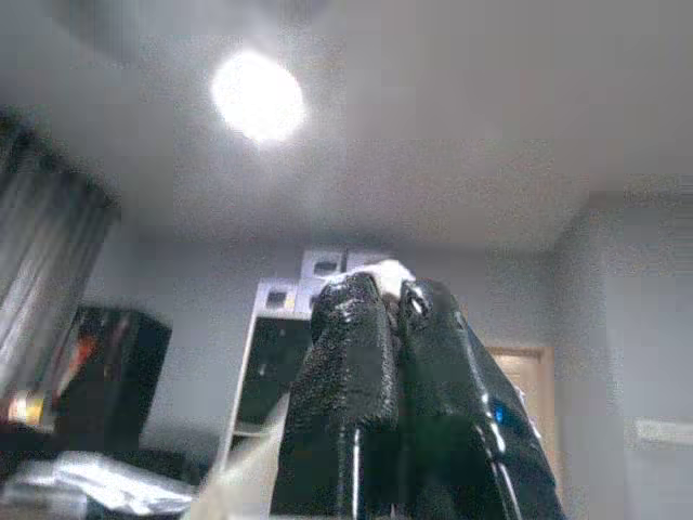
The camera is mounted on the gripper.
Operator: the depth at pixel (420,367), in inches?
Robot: approx. 2.6 inches
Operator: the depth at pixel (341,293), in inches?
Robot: approx. 3.3 inches
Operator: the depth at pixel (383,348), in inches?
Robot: approx. 2.7 inches
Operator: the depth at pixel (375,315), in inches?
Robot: approx. 3.0 inches
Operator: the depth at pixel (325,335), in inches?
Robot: approx. 2.8 inches
